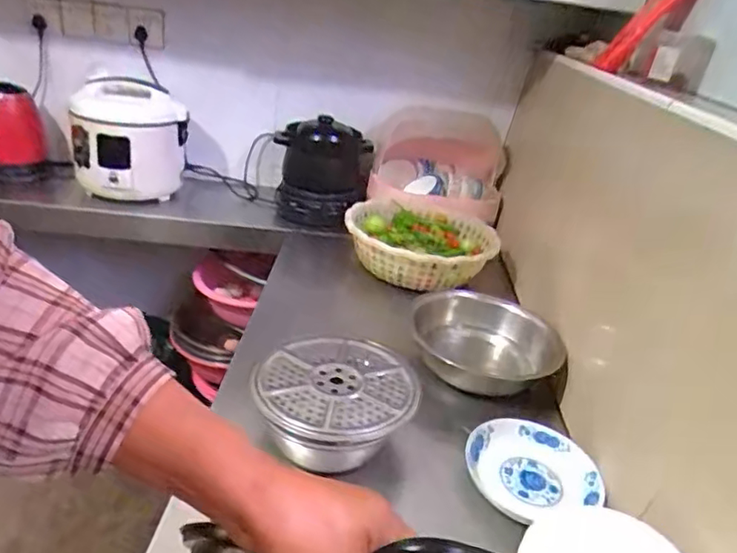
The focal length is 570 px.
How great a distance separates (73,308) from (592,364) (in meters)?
0.966

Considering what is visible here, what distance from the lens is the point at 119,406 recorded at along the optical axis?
30.7 centimetres

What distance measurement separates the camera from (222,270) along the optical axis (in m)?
1.459

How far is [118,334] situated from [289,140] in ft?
4.138

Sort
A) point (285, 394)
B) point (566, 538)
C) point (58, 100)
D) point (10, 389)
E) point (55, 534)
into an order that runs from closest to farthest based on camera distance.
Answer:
point (10, 389), point (566, 538), point (285, 394), point (55, 534), point (58, 100)

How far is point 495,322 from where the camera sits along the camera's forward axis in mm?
1040

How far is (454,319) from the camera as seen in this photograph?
1.049 meters

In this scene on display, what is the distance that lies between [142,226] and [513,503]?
1.155 meters

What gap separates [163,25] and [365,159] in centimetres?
61.3

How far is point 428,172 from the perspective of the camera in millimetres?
1483

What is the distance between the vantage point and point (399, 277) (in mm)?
1153

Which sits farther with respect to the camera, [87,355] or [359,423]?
[359,423]

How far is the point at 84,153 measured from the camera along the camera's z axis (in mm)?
1344

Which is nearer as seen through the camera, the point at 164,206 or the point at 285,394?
the point at 285,394

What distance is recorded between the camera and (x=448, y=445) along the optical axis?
2.714 ft

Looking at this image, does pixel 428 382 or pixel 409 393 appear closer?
pixel 409 393

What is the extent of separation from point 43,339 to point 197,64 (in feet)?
4.460

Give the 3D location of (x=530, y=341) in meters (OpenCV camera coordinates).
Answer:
(0.289, 0.116, 1.010)

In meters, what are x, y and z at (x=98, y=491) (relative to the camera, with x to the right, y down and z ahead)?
(-0.676, 0.538, 1.418)

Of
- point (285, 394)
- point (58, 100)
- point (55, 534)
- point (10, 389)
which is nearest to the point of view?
point (10, 389)

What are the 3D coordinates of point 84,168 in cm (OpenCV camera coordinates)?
(-68.5, -26.1, 136.6)

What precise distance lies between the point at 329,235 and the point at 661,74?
0.781m

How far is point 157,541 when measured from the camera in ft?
2.314
